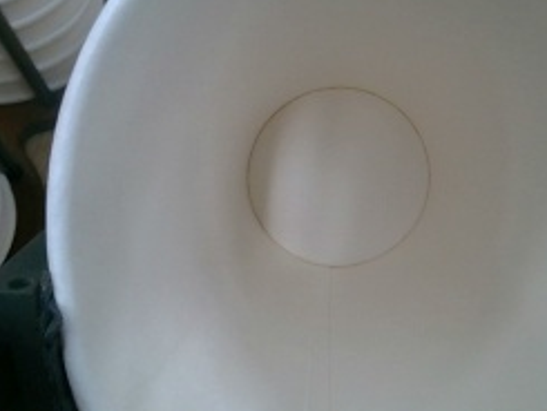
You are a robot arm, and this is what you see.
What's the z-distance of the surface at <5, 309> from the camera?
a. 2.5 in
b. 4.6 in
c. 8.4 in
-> a. 2.5 in
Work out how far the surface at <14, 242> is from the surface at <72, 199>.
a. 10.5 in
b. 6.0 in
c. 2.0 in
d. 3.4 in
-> b. 6.0 in
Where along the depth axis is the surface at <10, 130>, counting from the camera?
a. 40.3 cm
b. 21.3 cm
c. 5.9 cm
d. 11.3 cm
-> b. 21.3 cm
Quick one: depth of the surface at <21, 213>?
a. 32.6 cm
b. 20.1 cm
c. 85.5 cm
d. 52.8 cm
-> b. 20.1 cm
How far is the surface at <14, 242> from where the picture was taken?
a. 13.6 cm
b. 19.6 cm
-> b. 19.6 cm
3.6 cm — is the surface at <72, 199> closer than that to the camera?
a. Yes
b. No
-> b. No
